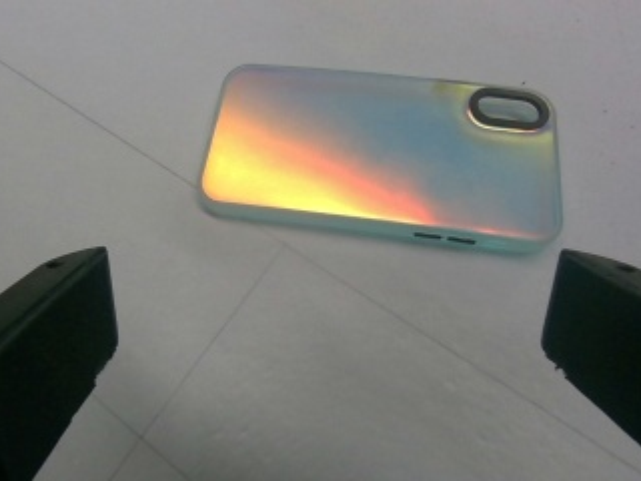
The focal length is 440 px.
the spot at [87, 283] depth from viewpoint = 78 millimetres.
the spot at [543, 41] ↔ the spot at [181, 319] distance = 212 millimetres.
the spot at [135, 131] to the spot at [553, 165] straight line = 188 millimetres.
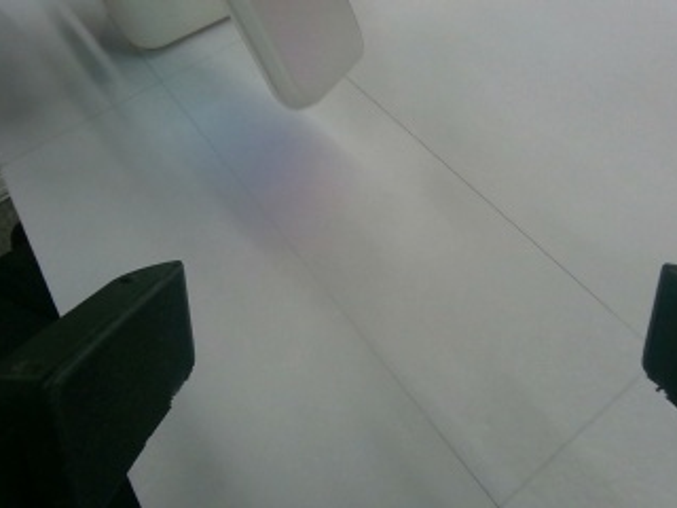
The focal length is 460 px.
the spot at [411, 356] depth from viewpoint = 196 millimetres.
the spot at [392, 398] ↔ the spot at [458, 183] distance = 115 millimetres.
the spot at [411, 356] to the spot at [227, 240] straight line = 110 millimetres.
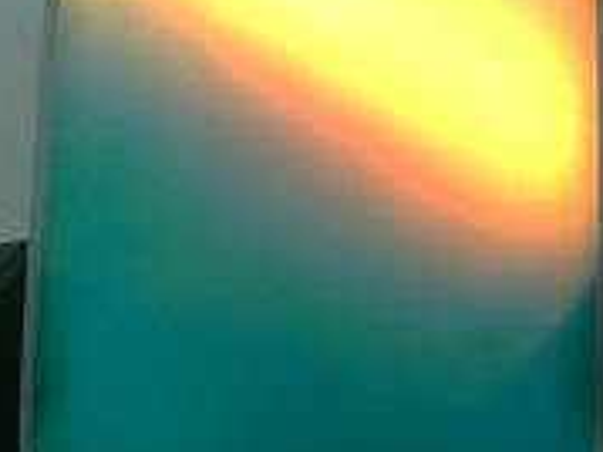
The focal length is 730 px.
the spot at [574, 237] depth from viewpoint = 84 millimetres.
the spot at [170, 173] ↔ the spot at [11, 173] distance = 123 millimetres.
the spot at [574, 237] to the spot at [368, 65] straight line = 30 millimetres.
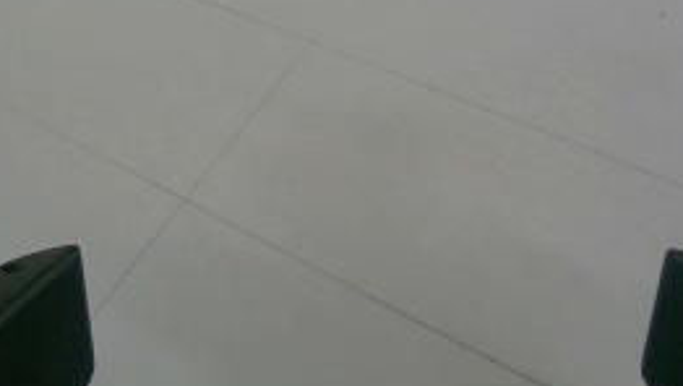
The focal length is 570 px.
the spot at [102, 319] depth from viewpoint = 188 millimetres.
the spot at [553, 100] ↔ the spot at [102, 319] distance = 191 millimetres.
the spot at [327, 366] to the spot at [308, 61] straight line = 132 millimetres.
